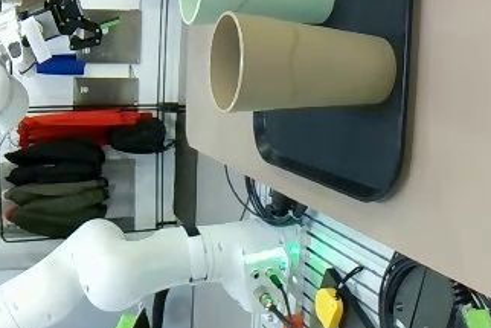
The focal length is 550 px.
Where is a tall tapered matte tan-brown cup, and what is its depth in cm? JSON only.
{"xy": [267, 63], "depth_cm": 43.3}
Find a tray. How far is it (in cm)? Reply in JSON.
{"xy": [349, 148], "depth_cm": 58.0}
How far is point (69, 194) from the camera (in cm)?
382.6
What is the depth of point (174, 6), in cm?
426.0
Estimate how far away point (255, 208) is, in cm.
108.1
